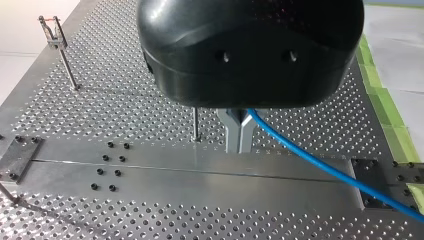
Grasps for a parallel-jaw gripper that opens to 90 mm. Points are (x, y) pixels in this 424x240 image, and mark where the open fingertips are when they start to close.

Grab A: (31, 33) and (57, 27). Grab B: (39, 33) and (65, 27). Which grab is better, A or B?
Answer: B

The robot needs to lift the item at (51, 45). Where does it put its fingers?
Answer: [[34, 38], [68, 21]]

